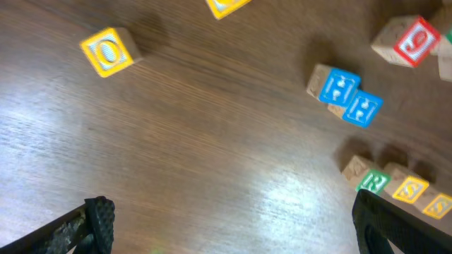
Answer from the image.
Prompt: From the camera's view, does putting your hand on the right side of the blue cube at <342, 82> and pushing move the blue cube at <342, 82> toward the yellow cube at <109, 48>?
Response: yes

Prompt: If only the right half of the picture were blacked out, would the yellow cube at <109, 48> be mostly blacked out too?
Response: no

